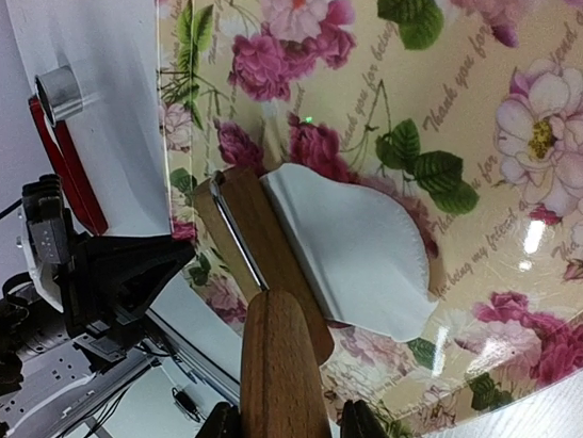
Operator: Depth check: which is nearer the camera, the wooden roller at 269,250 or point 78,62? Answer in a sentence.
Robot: Of the two, the wooden roller at 269,250 and point 78,62, the one nearest the camera is the wooden roller at 269,250.
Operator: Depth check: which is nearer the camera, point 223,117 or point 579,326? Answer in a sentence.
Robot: Of the two, point 223,117 and point 579,326, the one nearest the camera is point 579,326.
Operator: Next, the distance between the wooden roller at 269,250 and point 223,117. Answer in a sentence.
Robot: The straight-line distance between the wooden roller at 269,250 and point 223,117 is 6.7 cm.
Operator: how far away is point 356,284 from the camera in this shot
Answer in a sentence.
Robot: Point 356,284 appears at a camera distance of 15.3 cm.
